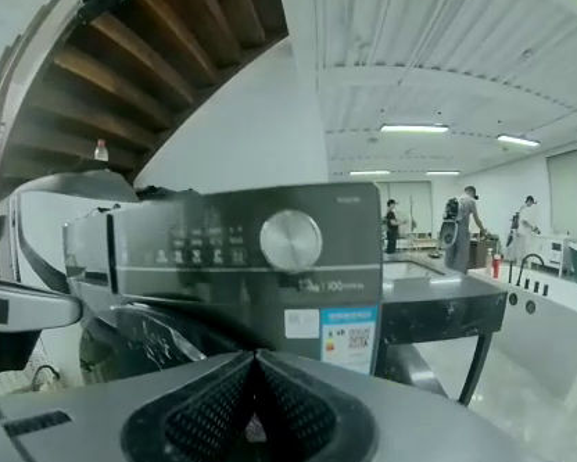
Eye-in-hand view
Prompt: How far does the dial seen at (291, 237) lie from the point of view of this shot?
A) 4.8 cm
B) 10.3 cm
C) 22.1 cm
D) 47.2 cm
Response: C

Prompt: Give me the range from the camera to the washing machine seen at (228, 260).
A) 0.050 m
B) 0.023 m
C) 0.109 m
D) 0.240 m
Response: D

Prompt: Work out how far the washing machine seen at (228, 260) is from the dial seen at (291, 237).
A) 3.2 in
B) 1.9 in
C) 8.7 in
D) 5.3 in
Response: A

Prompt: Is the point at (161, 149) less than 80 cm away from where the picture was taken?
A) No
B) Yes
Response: A

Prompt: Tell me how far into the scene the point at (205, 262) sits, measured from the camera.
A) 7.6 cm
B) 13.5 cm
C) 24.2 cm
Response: C

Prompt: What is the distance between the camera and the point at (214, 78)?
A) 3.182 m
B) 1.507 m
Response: B

